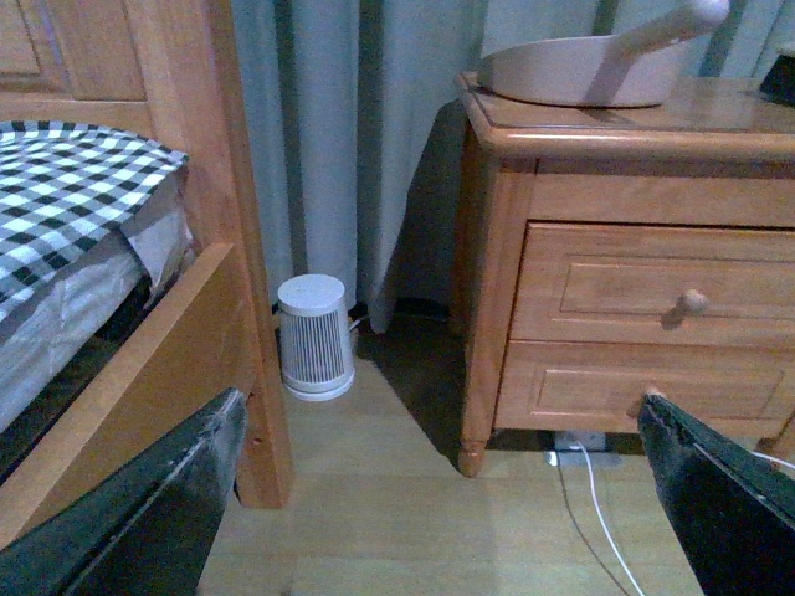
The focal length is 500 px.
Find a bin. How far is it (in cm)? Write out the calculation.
Location: (313, 337)
Edges: (311, 273), (320, 399)
Size in pixels = √((320 - 311)² + (399 - 273)²) = 126 px
Actual size ≈ 22.2 cm
Depth = focal length · actual size / size in pixels = 500 · 22.2 / 126 = 88.1 cm
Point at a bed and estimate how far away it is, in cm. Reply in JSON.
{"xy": [75, 224], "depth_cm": 28.2}
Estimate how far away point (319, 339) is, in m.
0.832
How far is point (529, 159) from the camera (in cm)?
45.4
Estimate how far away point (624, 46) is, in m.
0.470
